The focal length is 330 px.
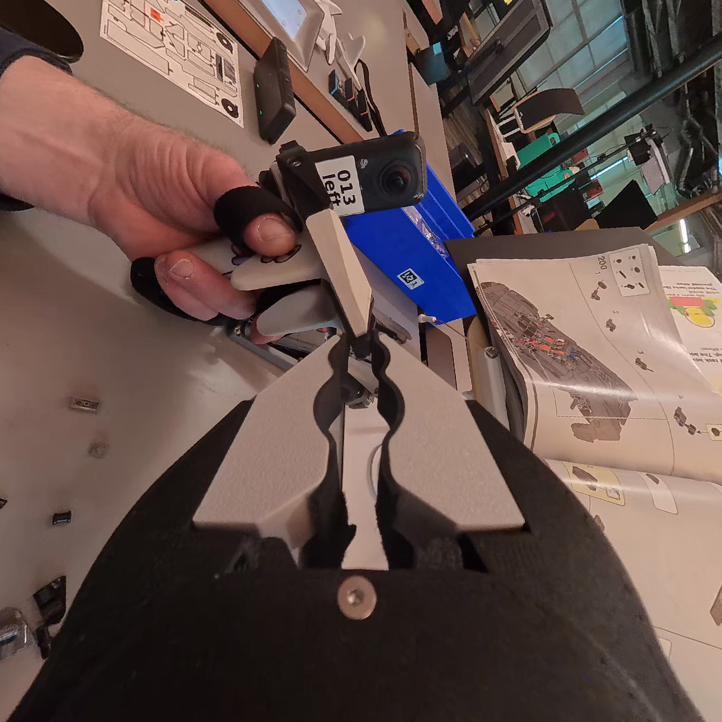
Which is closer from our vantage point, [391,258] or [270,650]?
[270,650]

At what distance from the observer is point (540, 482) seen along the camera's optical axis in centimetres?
7.1

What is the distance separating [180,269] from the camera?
0.18 meters

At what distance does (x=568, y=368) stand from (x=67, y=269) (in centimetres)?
41.0

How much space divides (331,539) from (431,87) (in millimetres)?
1403

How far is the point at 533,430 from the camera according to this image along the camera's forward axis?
0.873ft

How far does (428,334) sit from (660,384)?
36.3 cm

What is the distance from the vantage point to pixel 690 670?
204mm

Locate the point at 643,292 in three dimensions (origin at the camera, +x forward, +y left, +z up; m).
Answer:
(0.363, -0.307, 0.073)

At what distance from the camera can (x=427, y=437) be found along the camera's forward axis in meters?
0.08

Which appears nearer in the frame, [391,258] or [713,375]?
[713,375]

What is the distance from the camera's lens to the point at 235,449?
0.08m

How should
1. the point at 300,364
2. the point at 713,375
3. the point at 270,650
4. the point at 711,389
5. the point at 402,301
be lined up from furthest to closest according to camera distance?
the point at 402,301, the point at 713,375, the point at 711,389, the point at 300,364, the point at 270,650

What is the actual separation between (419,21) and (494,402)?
1763mm

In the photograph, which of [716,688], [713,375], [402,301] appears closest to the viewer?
[716,688]

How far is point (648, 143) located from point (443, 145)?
4.883ft

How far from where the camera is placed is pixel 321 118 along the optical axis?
0.59 metres

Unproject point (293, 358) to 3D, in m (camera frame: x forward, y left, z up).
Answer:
(0.353, 0.072, 0.002)

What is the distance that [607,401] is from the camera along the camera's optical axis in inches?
10.87

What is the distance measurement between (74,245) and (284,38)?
47.6 cm

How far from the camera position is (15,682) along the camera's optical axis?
17.0 cm

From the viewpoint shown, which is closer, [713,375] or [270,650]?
[270,650]

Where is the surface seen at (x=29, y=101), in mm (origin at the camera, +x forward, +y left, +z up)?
(169, 166, 129)
